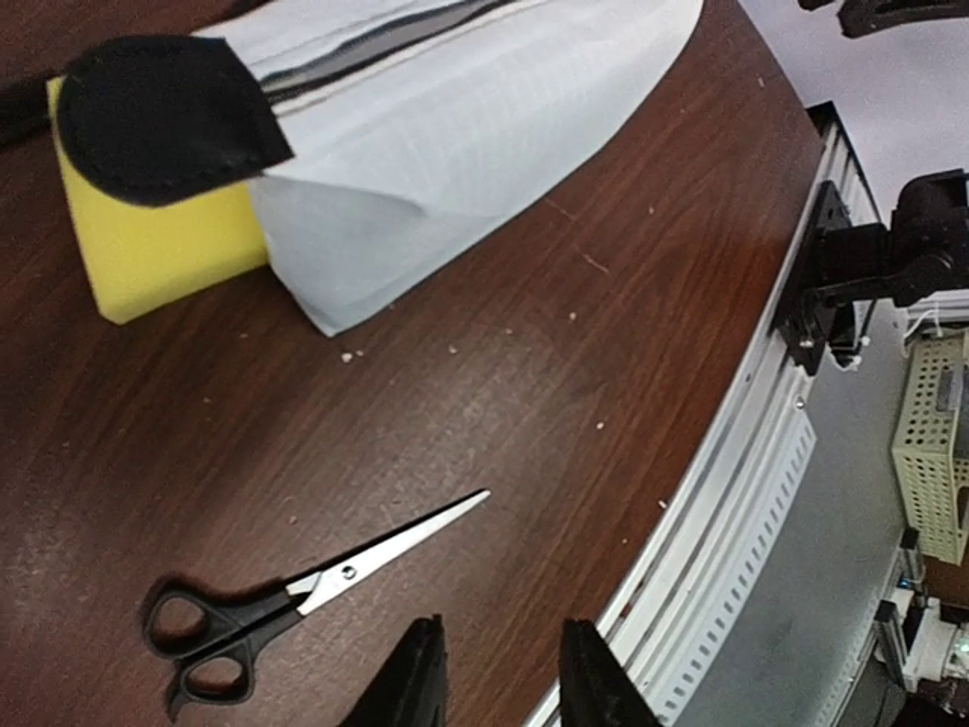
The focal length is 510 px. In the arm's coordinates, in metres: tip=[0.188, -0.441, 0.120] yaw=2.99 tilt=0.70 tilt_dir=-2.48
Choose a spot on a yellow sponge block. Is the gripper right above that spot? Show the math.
Yellow sponge block: pixel (152, 250)
Where the gripper would land: (362, 529)
Error right in the image ≈ -0.078 m
Error up in the image ≈ 0.092 m
Image right, in the arm's axes = (cos(yaw), sin(yaw)) = (cos(2.99), sin(2.99)) = (-0.989, 0.151)
Image up, in the arm's axes = (-sin(yaw), cos(yaw)) = (-0.151, -0.989)
Move = error right × image right + error up × image up = -0.078 × (-0.989, 0.151) + 0.092 × (-0.151, -0.989) = (0.063, -0.103) m
Goal = tip + move = (0.188, -0.441) + (0.063, -0.103) = (0.251, -0.544) m
Length of the move = √(0.063² + (-0.103)²) = 0.121 m
Lined up (within 0.02 m)? 0.121 ≥ 0.02, so no
